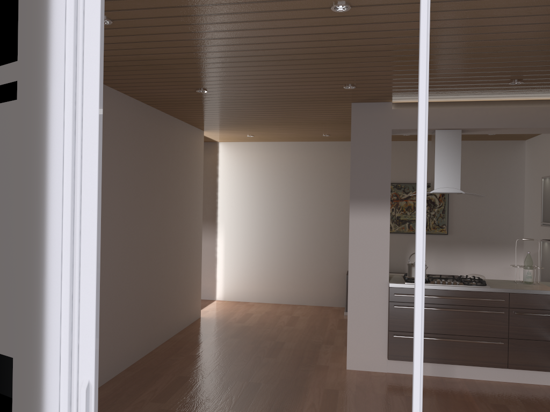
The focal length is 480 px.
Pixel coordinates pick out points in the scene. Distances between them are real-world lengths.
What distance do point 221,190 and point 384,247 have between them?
396cm

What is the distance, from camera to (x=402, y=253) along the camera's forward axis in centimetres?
757

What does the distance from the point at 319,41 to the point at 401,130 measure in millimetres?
2044

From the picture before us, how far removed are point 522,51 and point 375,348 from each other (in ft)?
9.88

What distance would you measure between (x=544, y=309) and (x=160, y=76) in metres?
4.02

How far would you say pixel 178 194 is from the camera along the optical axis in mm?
5990

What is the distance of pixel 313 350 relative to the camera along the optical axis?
17.9 ft

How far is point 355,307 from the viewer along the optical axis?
4.81 m

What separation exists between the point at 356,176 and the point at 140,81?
7.34ft

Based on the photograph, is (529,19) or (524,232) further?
(524,232)

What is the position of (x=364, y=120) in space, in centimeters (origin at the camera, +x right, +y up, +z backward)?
(90, 86, -479)

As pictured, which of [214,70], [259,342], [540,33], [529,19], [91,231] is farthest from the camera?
[259,342]

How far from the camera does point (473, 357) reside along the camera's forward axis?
14.9 ft

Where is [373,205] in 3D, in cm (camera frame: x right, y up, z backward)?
(99, 1, -477)

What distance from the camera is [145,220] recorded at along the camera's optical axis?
16.7 feet

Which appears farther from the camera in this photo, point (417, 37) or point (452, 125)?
point (452, 125)

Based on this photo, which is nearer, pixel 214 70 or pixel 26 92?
pixel 26 92

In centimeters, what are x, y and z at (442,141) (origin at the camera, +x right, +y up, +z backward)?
(166, 64, -472)

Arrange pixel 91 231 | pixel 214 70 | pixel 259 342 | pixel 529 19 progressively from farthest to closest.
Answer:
pixel 259 342
pixel 214 70
pixel 529 19
pixel 91 231

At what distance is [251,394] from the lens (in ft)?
13.6

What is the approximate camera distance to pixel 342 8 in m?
2.50

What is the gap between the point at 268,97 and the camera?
4626mm

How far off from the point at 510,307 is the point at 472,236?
3074 millimetres
